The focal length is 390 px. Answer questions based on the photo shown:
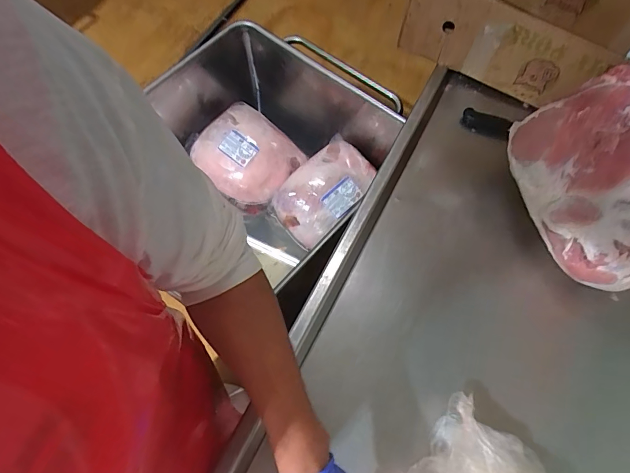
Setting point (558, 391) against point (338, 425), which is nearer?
point (338, 425)

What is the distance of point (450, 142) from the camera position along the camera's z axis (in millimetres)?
834

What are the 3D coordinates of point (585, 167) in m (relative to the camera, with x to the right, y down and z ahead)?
(0.394, -0.100, 0.571)

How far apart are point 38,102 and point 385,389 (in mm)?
591

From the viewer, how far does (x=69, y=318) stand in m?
0.17

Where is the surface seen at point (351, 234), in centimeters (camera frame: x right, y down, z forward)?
(6.5, -0.4, 69.0)

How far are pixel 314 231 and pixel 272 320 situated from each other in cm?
69.0

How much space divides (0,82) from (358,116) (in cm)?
103.9

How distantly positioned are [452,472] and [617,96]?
56.6 centimetres

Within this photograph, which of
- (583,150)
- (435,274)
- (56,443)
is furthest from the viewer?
(435,274)

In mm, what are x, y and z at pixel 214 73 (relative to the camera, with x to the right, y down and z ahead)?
(-336, -542, 1307)

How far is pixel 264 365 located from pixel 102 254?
255 millimetres

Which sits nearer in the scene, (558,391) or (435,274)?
(558,391)

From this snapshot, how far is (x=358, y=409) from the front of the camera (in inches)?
23.48

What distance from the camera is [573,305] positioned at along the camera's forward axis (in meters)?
0.68

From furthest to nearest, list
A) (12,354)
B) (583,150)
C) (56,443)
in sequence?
(583,150)
(56,443)
(12,354)

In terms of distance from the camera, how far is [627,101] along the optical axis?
557mm

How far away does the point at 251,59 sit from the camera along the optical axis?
1223 mm

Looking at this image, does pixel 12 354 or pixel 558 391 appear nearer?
pixel 12 354

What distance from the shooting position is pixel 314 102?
1.31 m

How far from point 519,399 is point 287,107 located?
45.13 inches

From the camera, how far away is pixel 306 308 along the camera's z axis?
0.62 metres

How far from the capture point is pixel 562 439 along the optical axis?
0.63m
